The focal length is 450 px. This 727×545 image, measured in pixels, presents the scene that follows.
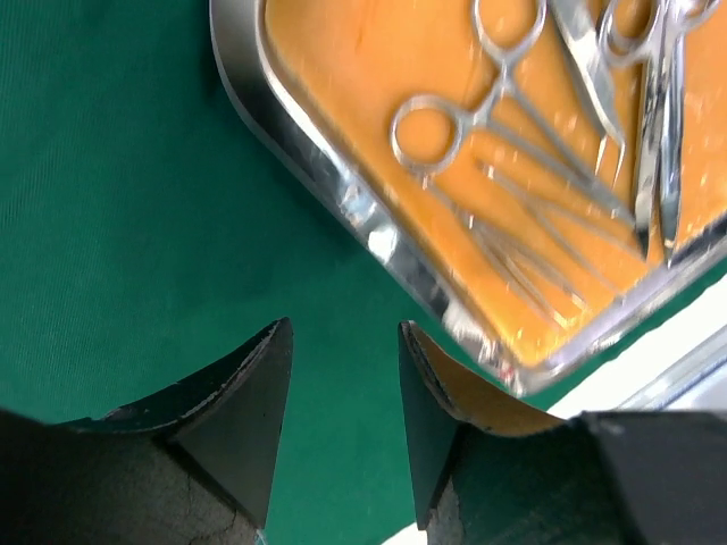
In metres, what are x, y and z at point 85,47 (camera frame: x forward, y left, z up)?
(0.108, 0.067, 0.056)

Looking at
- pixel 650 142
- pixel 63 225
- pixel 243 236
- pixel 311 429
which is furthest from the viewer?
pixel 311 429

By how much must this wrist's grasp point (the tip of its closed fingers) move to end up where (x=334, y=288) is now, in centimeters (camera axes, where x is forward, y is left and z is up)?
(2.7, 0.5, 1.2)

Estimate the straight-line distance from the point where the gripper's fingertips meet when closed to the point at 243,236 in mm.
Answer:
46

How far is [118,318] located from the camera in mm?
151

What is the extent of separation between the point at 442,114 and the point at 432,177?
22 mm

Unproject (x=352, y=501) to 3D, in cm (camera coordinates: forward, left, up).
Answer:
(26.9, 0.4, -13.7)

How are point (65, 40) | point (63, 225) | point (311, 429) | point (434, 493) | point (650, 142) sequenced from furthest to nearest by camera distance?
point (311, 429) > point (650, 142) > point (63, 225) > point (65, 40) > point (434, 493)

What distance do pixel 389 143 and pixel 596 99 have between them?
0.09 meters

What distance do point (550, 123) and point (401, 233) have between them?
7.0cm

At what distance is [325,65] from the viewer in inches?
5.08

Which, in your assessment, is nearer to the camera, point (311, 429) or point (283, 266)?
point (283, 266)

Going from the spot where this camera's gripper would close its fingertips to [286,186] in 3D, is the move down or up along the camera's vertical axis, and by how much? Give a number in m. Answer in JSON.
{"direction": "up", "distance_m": 0.047}

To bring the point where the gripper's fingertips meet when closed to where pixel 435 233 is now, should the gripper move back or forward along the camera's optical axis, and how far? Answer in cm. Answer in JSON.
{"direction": "forward", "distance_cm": 2.7}

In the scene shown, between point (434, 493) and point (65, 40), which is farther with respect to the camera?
point (65, 40)

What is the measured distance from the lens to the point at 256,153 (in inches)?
5.39

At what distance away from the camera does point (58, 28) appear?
10.5cm

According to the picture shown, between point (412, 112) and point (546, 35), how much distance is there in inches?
2.05

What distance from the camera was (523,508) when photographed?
4.6 cm

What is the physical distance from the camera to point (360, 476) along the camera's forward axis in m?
0.26

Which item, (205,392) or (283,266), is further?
(283,266)

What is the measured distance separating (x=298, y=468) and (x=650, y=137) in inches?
8.92

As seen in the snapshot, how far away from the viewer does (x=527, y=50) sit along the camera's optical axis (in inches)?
5.80

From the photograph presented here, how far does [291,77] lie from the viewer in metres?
0.13

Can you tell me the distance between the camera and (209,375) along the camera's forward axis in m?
0.09

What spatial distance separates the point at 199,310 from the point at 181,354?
0.02 meters

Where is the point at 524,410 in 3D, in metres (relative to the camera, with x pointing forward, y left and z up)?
(0.074, -0.028, -0.022)
